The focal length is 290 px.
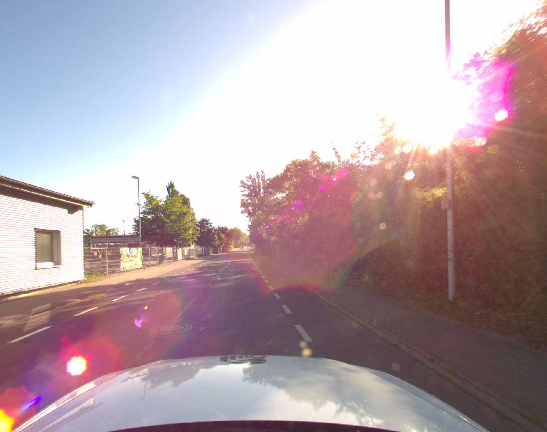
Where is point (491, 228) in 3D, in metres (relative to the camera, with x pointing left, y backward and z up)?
(-3.88, -5.70, -0.26)

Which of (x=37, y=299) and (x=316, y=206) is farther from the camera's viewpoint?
(x=316, y=206)

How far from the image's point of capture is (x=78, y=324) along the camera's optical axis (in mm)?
5242

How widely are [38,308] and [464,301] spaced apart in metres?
10.3

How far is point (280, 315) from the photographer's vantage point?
20.1 ft

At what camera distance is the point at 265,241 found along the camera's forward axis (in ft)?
173

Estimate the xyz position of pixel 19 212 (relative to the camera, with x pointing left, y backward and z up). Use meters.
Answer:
(8.62, -8.76, 0.13)

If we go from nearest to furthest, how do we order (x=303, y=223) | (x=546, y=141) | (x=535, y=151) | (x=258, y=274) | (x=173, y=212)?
(x=546, y=141)
(x=535, y=151)
(x=258, y=274)
(x=303, y=223)
(x=173, y=212)

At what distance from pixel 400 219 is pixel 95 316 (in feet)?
27.4

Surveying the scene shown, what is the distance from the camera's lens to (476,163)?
609 cm

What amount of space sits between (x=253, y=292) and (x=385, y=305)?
4.03 meters

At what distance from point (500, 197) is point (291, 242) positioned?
19.6 m

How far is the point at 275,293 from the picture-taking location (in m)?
9.02

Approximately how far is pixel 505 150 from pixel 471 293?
2.79 metres

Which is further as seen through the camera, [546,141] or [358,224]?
[358,224]

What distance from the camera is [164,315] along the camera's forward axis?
5948 mm

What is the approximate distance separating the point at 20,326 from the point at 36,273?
204 inches

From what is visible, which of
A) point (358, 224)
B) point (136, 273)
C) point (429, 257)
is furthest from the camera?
point (136, 273)

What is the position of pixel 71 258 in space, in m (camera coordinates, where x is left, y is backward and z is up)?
(8.75, -11.26, -1.80)

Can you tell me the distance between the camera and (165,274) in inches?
649

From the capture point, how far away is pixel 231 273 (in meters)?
15.7

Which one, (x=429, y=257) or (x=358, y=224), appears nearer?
(x=429, y=257)

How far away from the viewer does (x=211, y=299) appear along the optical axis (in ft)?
26.1
